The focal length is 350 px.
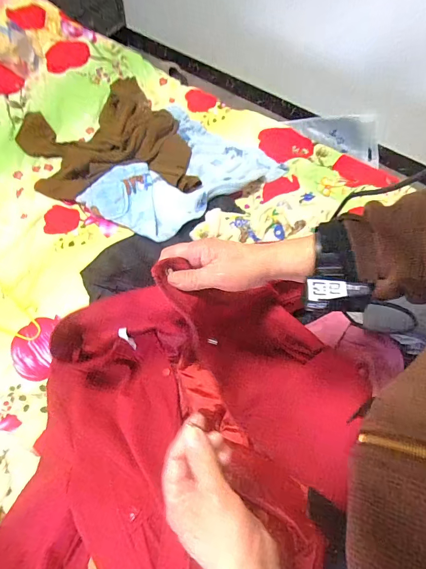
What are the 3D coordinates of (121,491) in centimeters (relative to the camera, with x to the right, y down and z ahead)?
(-13.6, 30.6, 52.3)

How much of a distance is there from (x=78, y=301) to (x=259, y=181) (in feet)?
1.869

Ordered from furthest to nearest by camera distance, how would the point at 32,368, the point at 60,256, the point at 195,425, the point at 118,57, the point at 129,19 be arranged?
the point at 129,19 → the point at 118,57 → the point at 60,256 → the point at 32,368 → the point at 195,425

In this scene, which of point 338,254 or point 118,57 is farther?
point 118,57

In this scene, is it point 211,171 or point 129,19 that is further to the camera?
point 129,19

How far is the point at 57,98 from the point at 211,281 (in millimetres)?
1061

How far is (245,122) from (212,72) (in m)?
1.113

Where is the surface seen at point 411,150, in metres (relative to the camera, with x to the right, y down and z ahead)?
(0.962, -0.649, 1.714)

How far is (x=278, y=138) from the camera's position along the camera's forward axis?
107.0 centimetres

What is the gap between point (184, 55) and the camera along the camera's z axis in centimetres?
202.4

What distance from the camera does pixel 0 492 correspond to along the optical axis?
63.0cm

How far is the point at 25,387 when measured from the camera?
0.736m

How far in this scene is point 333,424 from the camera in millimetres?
681

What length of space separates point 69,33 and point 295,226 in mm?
1060

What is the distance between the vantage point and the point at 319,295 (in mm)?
368

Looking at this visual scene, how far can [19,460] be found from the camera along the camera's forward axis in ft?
2.181

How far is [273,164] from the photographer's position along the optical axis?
3.307ft

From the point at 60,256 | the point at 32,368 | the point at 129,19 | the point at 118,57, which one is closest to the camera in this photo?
the point at 32,368

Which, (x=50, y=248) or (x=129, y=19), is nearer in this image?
(x=50, y=248)

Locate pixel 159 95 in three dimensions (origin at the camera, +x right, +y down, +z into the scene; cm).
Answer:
(-17.7, -63.1, 117.9)

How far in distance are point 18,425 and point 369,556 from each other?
701 mm

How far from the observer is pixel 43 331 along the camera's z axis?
79.0 cm

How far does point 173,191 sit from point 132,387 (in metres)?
0.510
